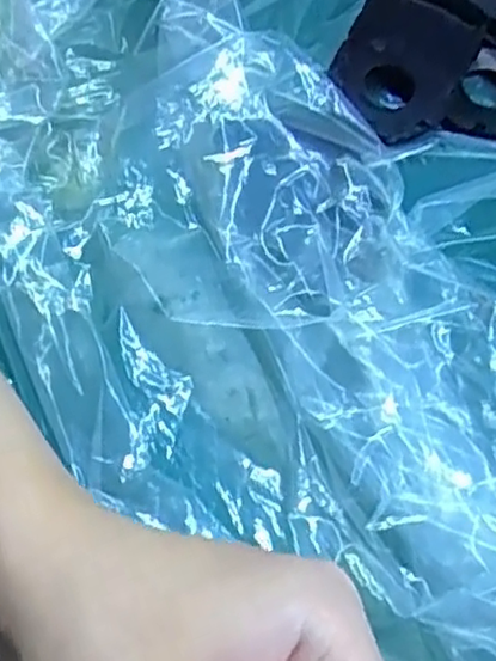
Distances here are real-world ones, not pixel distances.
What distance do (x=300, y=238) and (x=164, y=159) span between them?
65mm

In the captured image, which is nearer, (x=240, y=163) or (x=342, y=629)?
(x=342, y=629)

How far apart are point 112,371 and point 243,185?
93 millimetres

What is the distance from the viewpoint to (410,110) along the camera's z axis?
14.20 inches

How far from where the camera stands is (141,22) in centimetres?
36.4

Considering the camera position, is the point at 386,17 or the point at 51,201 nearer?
the point at 51,201

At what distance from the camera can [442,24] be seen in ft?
1.239

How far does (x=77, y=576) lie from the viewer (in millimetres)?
184

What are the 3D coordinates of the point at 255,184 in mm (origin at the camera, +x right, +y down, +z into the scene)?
(3, -59, 316)

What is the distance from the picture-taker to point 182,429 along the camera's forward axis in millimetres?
280

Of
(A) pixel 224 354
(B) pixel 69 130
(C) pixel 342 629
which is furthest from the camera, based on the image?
(B) pixel 69 130

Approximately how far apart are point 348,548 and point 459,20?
260mm

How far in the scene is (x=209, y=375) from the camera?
11.88 inches

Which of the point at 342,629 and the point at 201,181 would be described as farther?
the point at 201,181

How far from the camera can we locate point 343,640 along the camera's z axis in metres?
0.186

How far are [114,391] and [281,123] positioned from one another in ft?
0.456

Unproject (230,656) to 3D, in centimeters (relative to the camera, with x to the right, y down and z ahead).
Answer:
(-0.4, 7.3, 17.7)

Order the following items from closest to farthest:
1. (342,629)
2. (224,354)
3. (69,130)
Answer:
(342,629) → (224,354) → (69,130)

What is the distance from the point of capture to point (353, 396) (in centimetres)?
27.9

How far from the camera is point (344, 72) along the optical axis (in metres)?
0.364

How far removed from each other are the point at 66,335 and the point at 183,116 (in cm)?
10.5

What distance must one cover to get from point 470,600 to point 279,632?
0.282 ft

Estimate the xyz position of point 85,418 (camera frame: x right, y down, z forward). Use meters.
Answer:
(-0.057, 0.031, 0.271)
